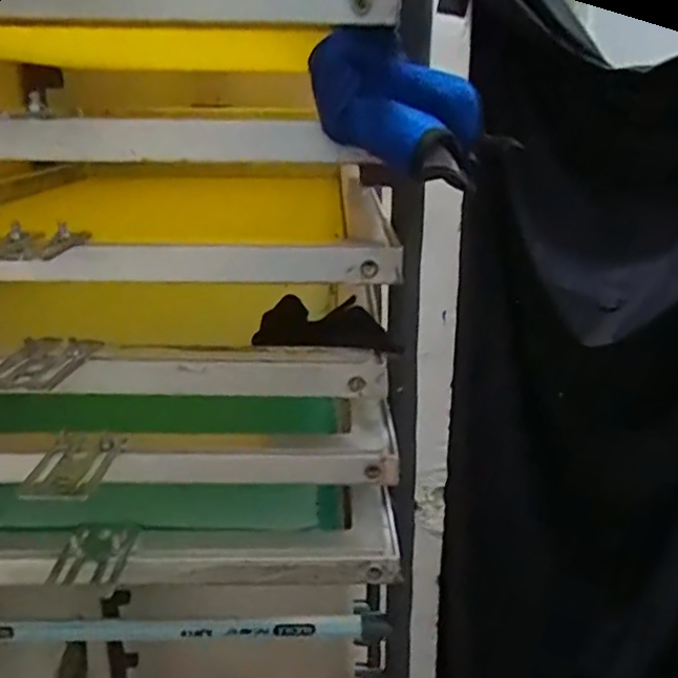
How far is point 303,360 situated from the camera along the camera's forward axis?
0.45 metres

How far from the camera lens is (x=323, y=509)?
593mm

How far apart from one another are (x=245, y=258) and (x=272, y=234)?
224mm

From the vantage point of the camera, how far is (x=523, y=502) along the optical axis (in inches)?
50.43

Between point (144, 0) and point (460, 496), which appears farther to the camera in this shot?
point (460, 496)

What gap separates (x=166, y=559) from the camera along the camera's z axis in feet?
1.61

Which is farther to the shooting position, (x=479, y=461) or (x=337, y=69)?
(x=479, y=461)

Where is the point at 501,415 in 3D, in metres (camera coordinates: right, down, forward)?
(0.289, 0.136, 1.146)

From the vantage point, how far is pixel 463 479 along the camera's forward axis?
1302 millimetres

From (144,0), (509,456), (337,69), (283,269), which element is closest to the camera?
(337,69)

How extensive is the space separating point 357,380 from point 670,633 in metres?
1.23

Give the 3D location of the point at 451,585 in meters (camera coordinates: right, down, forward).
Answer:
(0.253, 0.551, 1.440)

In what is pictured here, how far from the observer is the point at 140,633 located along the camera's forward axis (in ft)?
2.20

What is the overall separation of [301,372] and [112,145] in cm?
18.8

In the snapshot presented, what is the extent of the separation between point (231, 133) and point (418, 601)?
4.030ft

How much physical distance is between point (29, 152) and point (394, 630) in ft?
1.87

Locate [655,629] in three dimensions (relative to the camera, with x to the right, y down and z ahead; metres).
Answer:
(0.650, 0.596, 1.321)

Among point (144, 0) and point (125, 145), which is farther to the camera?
point (144, 0)

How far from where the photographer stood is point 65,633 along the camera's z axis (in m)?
0.67

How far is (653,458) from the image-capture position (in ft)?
3.75

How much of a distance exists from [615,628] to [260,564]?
1.15 meters

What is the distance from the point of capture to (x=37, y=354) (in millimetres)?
448

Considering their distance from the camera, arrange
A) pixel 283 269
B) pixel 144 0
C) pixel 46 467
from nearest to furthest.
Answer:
1. pixel 283 269
2. pixel 46 467
3. pixel 144 0
